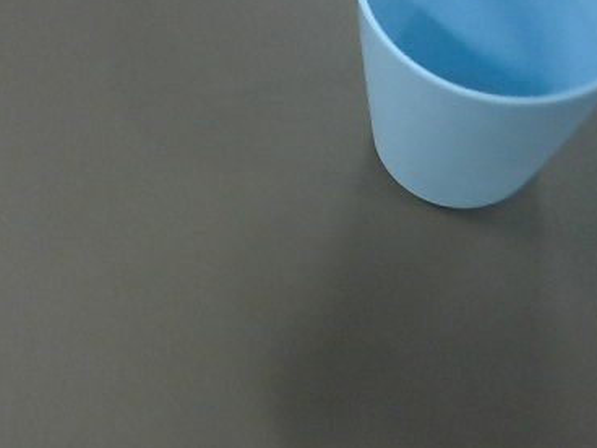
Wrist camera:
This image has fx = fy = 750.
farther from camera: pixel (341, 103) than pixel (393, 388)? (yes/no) yes
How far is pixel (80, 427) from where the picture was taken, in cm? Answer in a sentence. It's about 23.2 cm away.
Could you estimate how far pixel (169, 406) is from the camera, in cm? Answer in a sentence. It's 23.4 cm away.
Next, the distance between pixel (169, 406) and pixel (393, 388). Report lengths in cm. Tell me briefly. approx 6.8 cm
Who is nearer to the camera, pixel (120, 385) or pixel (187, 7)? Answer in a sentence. Pixel (120, 385) is closest.
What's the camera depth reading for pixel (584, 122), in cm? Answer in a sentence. I'd say 26.7 cm.
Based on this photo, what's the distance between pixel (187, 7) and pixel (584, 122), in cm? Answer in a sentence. I'd say 15.6 cm.
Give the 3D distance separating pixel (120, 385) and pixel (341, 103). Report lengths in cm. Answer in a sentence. They're about 12.3 cm apart.
